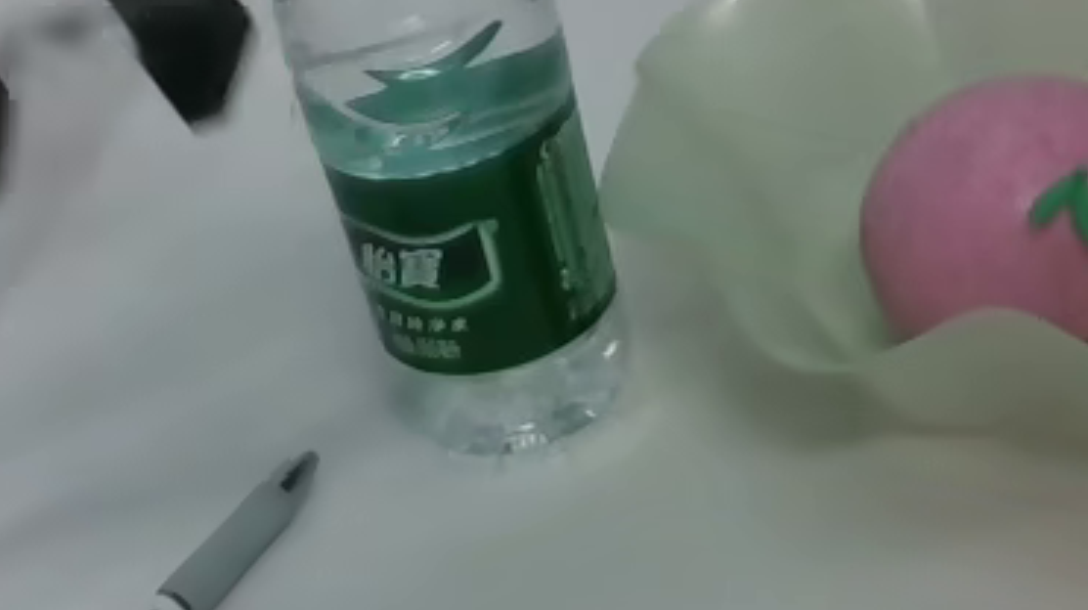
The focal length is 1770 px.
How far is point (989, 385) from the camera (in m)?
0.359
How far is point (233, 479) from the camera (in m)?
0.447
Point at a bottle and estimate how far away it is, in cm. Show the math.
Pixel: (414, 4)
Endpoints: (302, 111), (564, 45)
Size in pixels = sqrt((564 - 302)^2 + (111 - 45)^2) = 270 px
True size: about 5.8 cm
Depth = focal length * true size / size in pixels = 1770 * 5.8 / 270 = 38.0 cm
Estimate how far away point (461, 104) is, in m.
0.369
